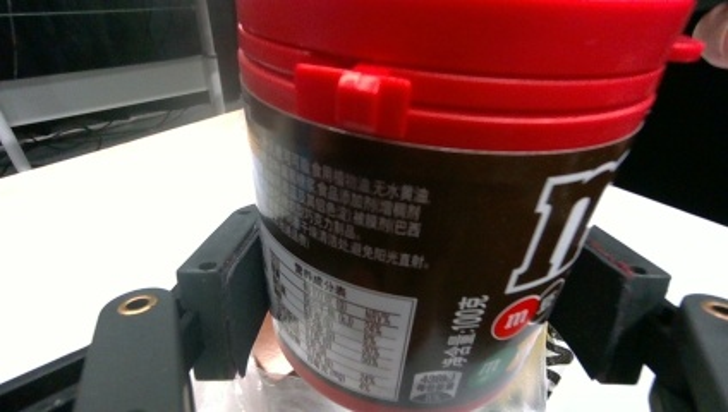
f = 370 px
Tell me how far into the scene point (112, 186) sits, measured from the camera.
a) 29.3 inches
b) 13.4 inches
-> b) 13.4 inches
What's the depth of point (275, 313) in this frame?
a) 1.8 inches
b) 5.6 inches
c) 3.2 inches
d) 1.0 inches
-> c) 3.2 inches
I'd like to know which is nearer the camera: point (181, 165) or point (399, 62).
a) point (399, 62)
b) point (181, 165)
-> a) point (399, 62)
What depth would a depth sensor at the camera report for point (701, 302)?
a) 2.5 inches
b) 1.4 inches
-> a) 2.5 inches
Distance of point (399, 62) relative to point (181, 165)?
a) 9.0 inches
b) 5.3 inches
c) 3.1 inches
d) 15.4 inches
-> d) 15.4 inches
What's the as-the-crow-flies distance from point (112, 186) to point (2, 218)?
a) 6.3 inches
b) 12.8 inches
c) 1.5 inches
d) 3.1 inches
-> d) 3.1 inches
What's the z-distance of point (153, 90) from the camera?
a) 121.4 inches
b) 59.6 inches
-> b) 59.6 inches
